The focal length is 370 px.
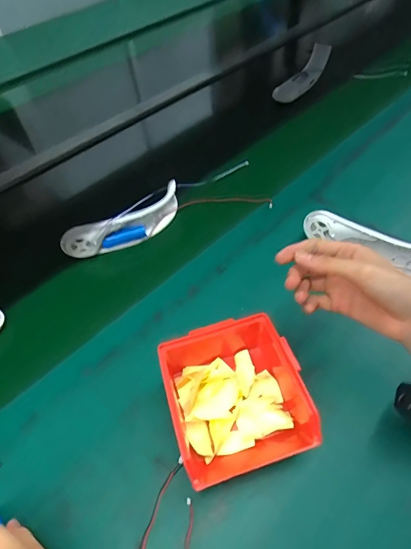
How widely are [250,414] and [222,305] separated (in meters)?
0.16

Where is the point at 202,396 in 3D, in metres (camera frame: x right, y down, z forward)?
(-0.003, 0.130, 0.389)

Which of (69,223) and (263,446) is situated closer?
(263,446)

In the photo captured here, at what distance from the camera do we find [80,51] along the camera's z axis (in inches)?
58.71

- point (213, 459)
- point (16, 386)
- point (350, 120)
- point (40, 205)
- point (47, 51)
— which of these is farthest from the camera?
point (40, 205)

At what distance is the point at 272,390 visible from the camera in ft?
1.29

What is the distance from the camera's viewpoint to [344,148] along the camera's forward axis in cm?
127.2

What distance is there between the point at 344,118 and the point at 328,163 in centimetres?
41.6

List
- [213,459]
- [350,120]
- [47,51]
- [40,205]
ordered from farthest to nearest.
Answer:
[40,205] → [47,51] → [350,120] → [213,459]

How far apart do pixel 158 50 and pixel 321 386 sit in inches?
61.86

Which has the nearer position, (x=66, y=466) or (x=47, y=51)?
(x=66, y=466)

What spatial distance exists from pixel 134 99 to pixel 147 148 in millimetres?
261

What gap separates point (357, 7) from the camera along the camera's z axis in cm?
178.2

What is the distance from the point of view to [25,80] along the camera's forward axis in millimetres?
1471

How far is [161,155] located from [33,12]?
32.69 inches

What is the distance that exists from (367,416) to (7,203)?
2.04 m

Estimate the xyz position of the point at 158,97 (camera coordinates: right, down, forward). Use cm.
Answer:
(-22.6, -83.9, 174.4)

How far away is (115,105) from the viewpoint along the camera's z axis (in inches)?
67.32

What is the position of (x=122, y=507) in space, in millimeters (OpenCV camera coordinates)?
(-78, 217, 343)

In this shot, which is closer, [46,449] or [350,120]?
[46,449]

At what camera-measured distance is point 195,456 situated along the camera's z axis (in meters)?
0.35

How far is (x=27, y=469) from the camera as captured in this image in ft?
1.21

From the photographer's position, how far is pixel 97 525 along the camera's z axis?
1.092ft
